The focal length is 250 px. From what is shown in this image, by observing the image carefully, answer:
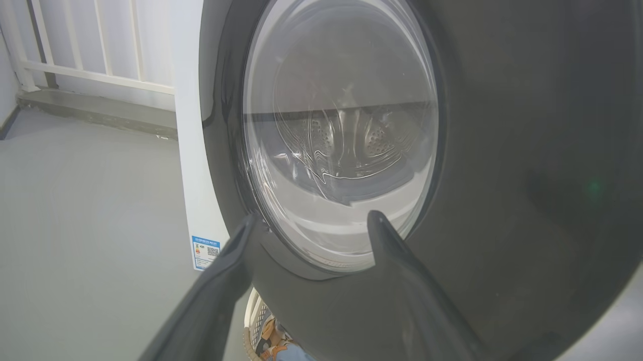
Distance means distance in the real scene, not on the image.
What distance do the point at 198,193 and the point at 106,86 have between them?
1430 mm

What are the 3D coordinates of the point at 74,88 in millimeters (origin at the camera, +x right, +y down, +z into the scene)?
(-1444, -609, 1379)

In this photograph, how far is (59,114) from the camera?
131.0cm

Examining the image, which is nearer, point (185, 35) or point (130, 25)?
point (185, 35)

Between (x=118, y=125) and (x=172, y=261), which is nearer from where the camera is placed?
(x=172, y=261)

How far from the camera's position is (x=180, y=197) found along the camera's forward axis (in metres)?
0.912

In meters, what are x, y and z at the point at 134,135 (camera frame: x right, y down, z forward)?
(-0.994, -0.309, 1.298)

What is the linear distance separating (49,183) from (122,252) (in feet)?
1.658

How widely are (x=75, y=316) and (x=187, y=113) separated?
497mm

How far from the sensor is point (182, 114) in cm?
43.1

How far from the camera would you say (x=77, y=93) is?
1.405 meters

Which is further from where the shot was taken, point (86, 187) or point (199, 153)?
point (86, 187)

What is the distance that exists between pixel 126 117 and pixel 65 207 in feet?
2.436

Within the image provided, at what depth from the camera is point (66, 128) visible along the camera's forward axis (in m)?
1.223

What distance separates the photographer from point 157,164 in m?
1.092

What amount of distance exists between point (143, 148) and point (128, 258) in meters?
0.767

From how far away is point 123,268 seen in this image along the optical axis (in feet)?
2.022

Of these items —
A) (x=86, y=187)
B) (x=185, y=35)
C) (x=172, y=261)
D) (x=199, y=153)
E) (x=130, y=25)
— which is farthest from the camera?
(x=130, y=25)

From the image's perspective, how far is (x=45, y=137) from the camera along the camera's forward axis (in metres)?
1.109

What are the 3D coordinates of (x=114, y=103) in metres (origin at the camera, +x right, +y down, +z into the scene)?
(-1.205, -0.526, 1.406)

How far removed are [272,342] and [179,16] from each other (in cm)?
57.5

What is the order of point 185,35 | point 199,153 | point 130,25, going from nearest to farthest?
point 185,35 → point 199,153 → point 130,25

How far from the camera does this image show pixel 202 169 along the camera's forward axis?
47.9cm
